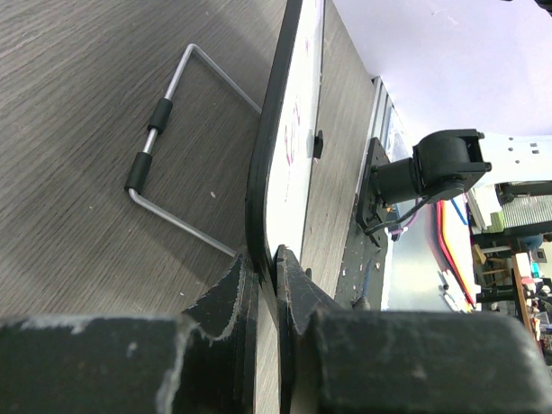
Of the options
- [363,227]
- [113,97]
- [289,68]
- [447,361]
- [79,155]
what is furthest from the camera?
[363,227]

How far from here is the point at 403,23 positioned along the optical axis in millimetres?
641

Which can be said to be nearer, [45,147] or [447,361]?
[447,361]

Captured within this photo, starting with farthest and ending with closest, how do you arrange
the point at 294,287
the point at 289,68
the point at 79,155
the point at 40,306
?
the point at 79,155 → the point at 40,306 → the point at 289,68 → the point at 294,287

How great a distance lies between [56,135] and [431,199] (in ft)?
1.487

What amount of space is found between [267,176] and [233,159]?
0.672 feet

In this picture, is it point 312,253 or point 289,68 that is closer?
point 289,68

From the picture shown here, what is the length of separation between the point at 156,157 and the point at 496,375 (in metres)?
0.236

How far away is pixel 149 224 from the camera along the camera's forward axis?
0.221m

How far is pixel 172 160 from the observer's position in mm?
248

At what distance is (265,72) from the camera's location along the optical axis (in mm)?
378

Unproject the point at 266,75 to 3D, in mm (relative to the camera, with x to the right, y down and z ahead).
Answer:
(-10, -142, 381)

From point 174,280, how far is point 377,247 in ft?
1.155

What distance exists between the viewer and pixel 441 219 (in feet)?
2.786

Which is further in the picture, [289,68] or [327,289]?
[327,289]

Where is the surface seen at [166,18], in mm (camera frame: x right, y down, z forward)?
(-86, -148, 277)

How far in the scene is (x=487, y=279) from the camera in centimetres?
296.3

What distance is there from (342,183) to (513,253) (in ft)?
9.792

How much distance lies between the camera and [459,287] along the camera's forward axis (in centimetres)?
81.2

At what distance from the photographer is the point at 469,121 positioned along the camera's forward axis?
0.748m

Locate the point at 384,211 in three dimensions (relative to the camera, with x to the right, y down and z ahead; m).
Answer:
(0.165, 0.008, 0.538)

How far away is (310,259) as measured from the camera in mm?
360

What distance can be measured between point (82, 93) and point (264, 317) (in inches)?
7.90
